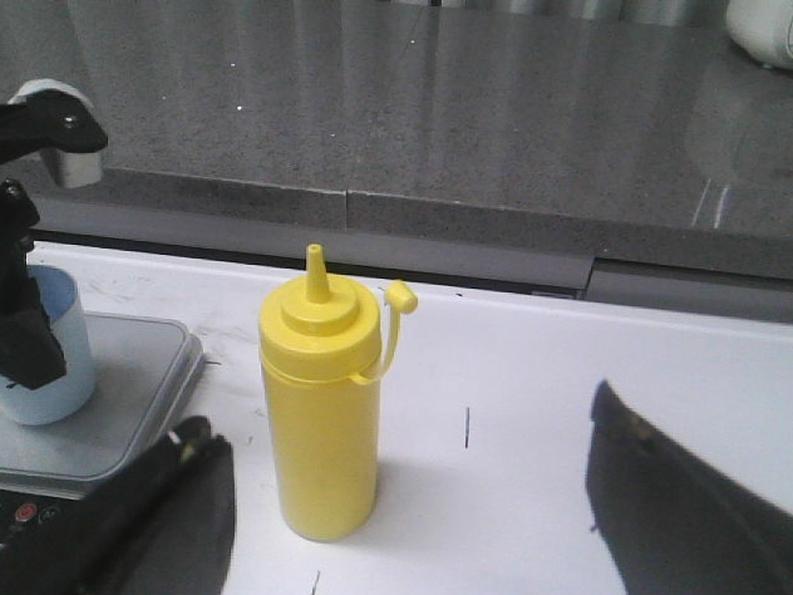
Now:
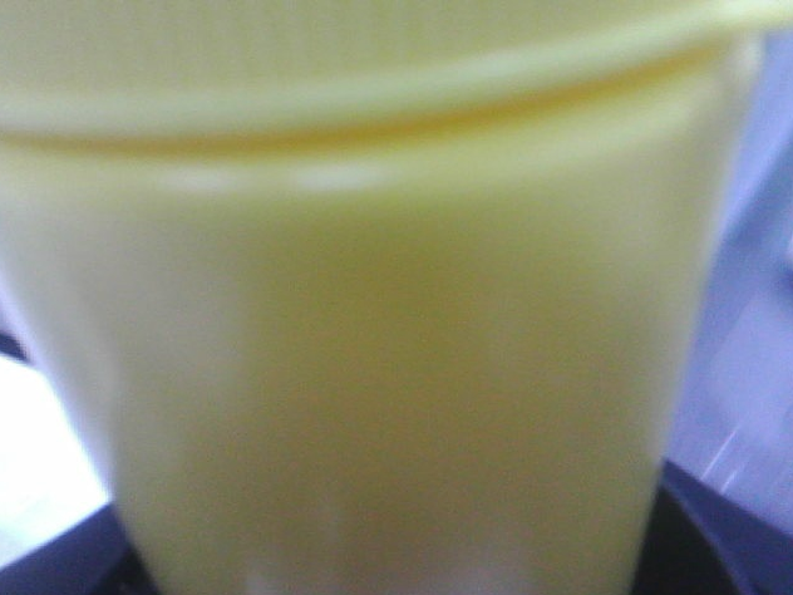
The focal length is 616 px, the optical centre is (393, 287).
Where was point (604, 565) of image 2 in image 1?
on the gripper
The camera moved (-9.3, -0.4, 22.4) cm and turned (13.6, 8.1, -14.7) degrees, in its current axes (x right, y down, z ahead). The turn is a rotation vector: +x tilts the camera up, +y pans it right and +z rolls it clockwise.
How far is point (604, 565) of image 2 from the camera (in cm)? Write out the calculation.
In image 1: it moves with the camera, so can't triangulate
Estimated depth ~ 6.8 cm
